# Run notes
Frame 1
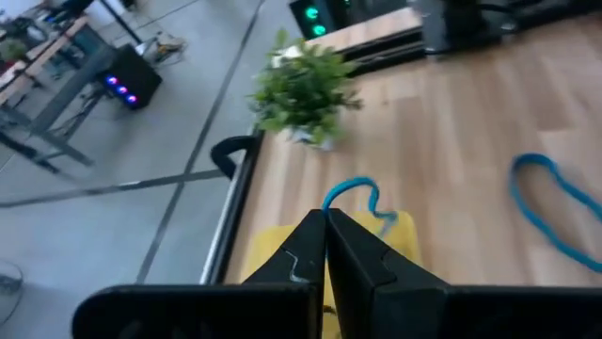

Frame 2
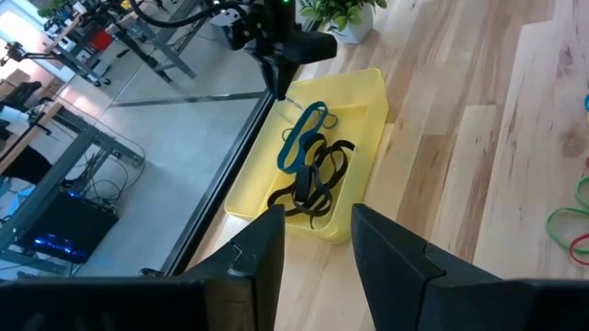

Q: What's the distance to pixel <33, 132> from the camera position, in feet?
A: Looks like 7.5 ft.
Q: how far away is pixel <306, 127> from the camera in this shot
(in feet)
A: It's about 1.7 ft away.
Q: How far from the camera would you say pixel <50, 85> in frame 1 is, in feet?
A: Around 10.6 ft.
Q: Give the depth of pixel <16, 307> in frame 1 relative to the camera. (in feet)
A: I'd say 7.3 ft.
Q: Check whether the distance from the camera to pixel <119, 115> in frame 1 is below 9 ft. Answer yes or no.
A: No
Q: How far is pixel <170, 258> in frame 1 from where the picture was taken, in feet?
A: 6.1 ft or so.
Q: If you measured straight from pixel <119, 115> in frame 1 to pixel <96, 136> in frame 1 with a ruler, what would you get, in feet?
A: Just about 1.1 ft.
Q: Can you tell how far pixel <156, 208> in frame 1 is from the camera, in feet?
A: That's 7.3 ft.
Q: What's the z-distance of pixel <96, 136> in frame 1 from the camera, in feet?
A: It's about 11.5 ft away.
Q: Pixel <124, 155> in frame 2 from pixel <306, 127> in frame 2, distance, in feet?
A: About 10.1 ft, straight-line.
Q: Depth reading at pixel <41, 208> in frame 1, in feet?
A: Around 9.9 ft.
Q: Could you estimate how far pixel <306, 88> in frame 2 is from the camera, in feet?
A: Its depth is about 1.7 ft.
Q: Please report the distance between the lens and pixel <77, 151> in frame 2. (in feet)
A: That's 8.9 ft.
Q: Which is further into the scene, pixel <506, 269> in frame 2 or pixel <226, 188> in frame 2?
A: The farther one is pixel <226, 188> in frame 2.
